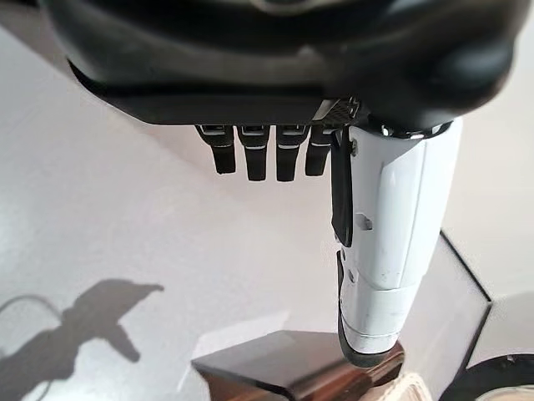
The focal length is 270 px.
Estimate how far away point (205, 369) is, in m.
0.558
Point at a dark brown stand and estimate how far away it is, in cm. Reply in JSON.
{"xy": [282, 365], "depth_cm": 44.6}
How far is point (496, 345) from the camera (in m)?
1.420
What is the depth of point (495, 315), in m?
1.647
